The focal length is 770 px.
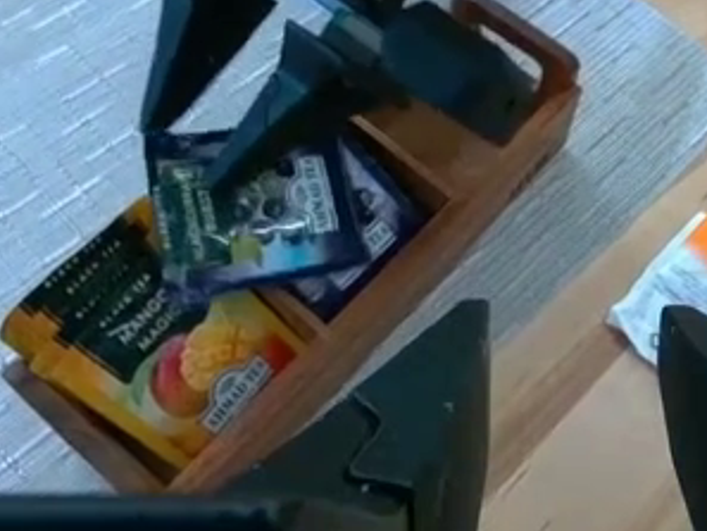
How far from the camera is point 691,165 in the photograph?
37.4 centimetres

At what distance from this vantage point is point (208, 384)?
0.309 meters

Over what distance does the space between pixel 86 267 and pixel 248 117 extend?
7.5cm

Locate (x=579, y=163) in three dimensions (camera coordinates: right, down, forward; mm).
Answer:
(115, -52, 379)

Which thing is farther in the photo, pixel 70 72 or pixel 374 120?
pixel 70 72

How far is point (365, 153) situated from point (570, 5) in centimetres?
18.4

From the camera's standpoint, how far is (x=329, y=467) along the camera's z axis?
0.210 feet

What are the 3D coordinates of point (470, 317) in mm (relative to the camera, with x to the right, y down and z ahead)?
(15, 7, 99)

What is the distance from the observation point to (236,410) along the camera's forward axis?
313mm

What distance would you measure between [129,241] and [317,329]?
0.242 ft

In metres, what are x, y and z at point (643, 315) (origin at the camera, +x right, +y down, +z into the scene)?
(0.135, 0.024, 0.343)

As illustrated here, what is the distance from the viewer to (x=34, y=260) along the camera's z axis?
14.92 inches

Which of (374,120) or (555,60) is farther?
(374,120)

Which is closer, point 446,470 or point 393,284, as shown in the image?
point 446,470

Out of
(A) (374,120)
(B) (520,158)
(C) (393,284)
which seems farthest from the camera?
(A) (374,120)

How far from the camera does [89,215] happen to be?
15.20 inches

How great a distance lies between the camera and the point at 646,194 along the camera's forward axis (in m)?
0.370

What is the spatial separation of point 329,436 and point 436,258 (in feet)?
0.889

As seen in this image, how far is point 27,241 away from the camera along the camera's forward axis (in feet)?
1.257

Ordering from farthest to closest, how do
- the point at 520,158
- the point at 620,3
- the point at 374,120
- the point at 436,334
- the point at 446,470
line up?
the point at 620,3, the point at 374,120, the point at 520,158, the point at 436,334, the point at 446,470

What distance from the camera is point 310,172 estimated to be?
0.316 meters

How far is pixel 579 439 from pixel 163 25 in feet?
0.766

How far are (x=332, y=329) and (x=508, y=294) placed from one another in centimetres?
9.4
